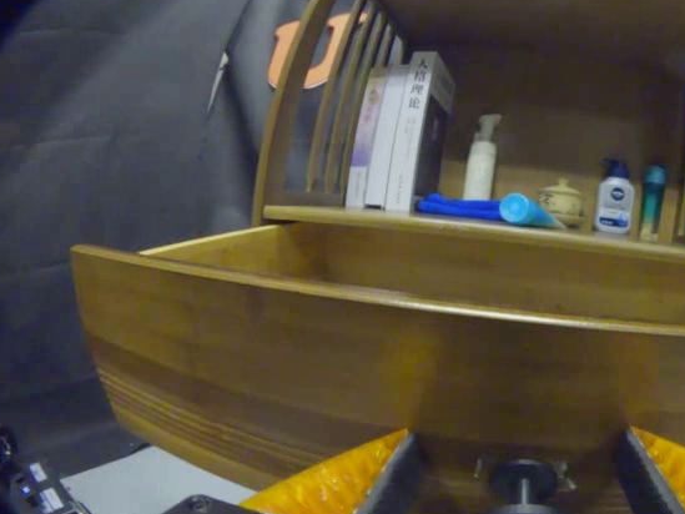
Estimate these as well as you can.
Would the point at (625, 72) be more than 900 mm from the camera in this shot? No.
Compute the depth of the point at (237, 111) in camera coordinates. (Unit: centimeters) 96.5 cm.
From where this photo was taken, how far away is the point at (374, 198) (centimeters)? 53.4 cm.
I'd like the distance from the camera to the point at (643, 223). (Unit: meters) 0.496 m.
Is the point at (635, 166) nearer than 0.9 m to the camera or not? Yes.
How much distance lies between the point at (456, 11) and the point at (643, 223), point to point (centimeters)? 48.5 cm.
